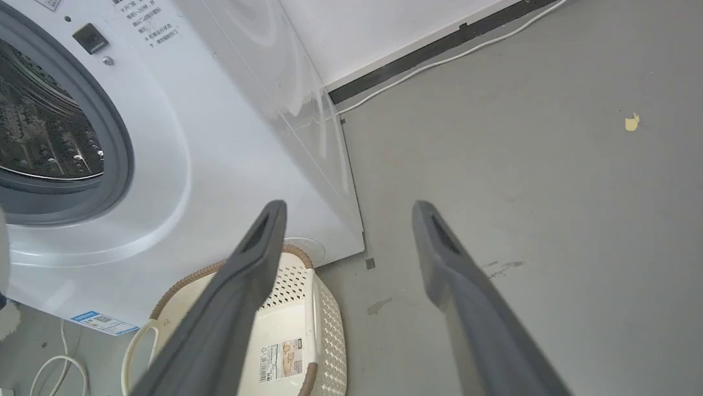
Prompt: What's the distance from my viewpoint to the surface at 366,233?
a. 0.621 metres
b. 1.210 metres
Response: a

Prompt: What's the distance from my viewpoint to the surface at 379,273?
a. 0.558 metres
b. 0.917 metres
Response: a

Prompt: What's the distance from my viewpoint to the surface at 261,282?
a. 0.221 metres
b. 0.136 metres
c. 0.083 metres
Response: c

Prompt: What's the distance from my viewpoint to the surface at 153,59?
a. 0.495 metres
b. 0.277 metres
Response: b

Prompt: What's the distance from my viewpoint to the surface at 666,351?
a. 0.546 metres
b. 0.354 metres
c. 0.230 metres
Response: b

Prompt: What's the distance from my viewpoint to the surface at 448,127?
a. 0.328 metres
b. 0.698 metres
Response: b

